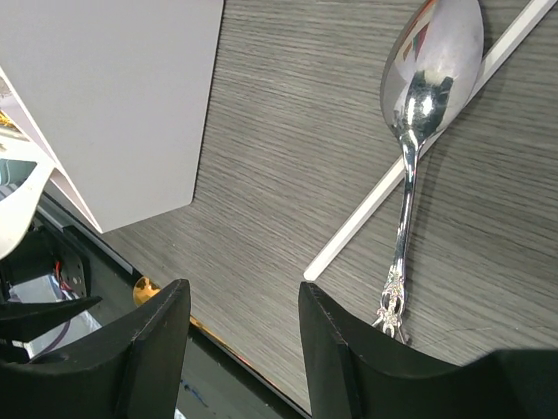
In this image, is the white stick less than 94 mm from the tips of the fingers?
yes
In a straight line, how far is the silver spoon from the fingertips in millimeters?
~105 mm
